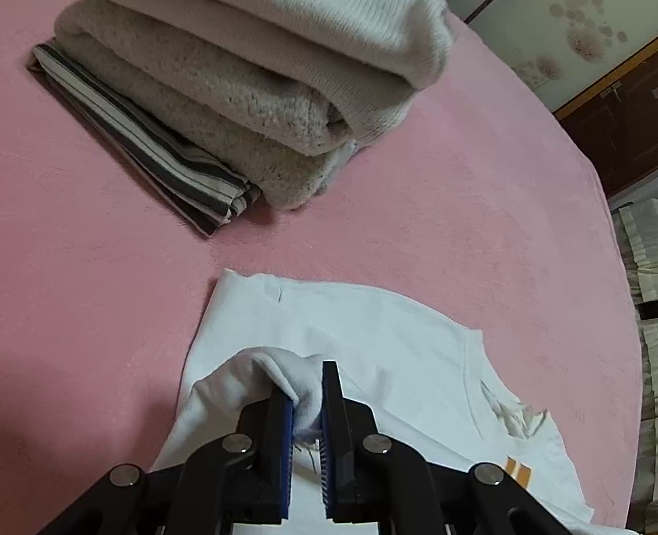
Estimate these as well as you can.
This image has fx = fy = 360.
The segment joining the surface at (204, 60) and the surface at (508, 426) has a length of 359 mm.
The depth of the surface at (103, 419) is 138 mm.
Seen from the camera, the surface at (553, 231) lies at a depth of 538 mm.
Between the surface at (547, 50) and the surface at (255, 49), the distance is 2043 mm.
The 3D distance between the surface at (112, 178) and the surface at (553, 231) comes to 626 mm.
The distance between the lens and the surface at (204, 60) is 165 mm.
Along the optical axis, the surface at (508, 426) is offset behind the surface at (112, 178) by 85 mm.
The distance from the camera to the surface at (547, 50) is 1413 mm.
